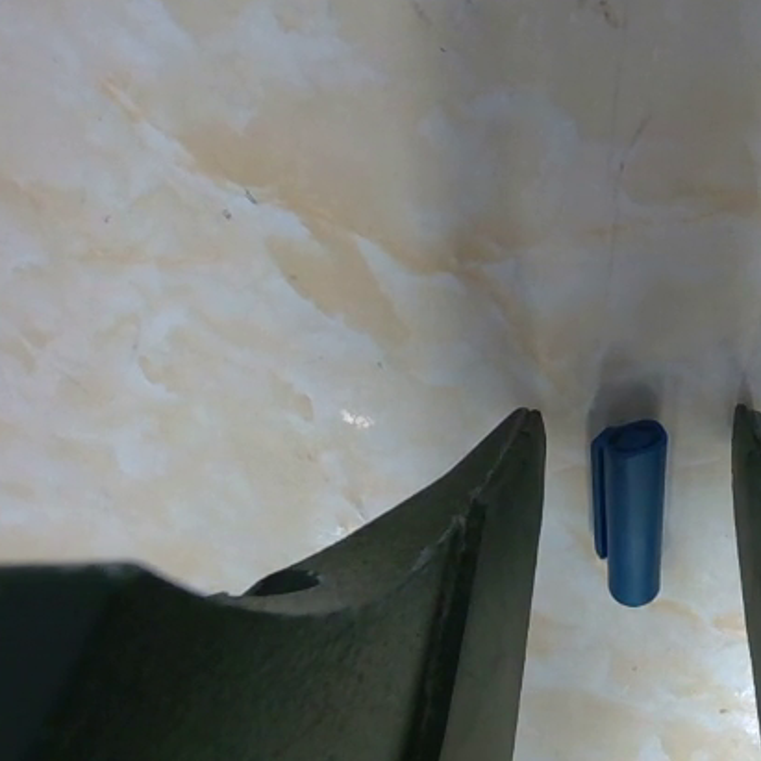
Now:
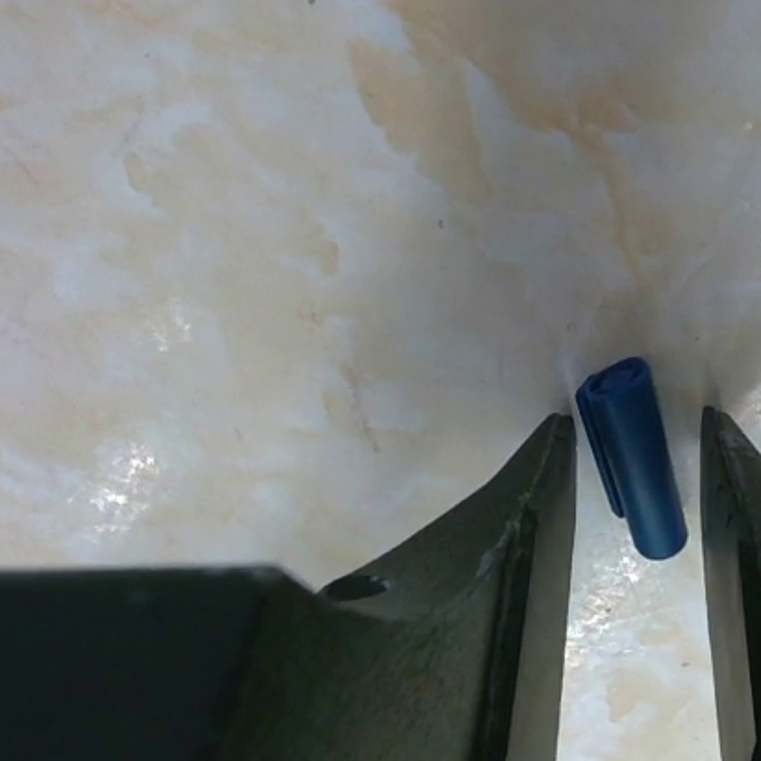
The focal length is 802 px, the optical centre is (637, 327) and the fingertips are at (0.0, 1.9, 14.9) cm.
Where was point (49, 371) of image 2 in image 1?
[135, 528]
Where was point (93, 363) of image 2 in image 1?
[164, 518]
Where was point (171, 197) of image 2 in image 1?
[178, 382]
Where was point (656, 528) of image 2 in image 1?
[638, 573]
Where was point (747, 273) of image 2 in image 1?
[643, 357]
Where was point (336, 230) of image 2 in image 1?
[302, 385]
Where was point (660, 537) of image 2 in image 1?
[638, 583]
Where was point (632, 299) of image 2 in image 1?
[554, 397]
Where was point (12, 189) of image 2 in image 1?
[72, 399]
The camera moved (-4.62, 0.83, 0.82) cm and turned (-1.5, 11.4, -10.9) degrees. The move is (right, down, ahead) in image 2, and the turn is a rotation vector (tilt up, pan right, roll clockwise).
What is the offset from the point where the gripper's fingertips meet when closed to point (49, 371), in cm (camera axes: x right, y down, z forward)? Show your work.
Match in image 1: (135, 528)
Lens distortion: small
Without the rotation = (135, 528) rotated by (1.5, -11.4, 10.9) degrees = (-153, 407)
Parallax in x = -153 - 49 = -202 px
Pixels from centre = -153 - 637 = -790 px
Depth = (focal length * move right - pixels from centre * move ahead) / parallax = (802 * (-4.62) - (-790) * 0.82) / (-202) = (-3705.24 - (-647.8)) / (-202) = -3057.44 / (-202) = 15.1 cm
Right of the camera = (x - centre x) * depth / focal length = (49 - 637) * 15.1 / 802 = -11.1 cm
Down from the camera = (y - centre y) * depth / focal length = (371 - 327) * 15.1 / 802 = 0.8 cm
Offset = (right, down, depth) - fingertips = (-11.1, 0.8, 15.1) - (0.0, 1.9, 14.9) = (-11.1, -1.1, 0.2) cm
Between the fingers? no
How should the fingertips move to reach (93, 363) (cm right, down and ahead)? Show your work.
Match in image 1: (164, 518)
Lens distortion: small
Without the rotation = (164, 518) rotated by (1.5, -11.4, 10.9) degrees = (-112, 401)
Parallax in x = -112 - 93 = -205 px
Pixels from centre = -112 - 637 = -749 px
Depth = (focal length * move right - pixels from centre * move ahead) / parallax = (802 * (-4.62) - (-749) * 0.82) / (-205) = (-3705.24 - (-614.18)) / (-205) = -3091.06 / (-205) = 15.1 cm
Right of the camera: about -10.4 cm
Down from the camera: about 0.7 cm
Offset = (right, down, depth) - fingertips = (-10.4, 0.7, 15.1) - (0.0, 1.9, 14.9) = (-10.4, -1.2, 0.2) cm
Between the fingers? no
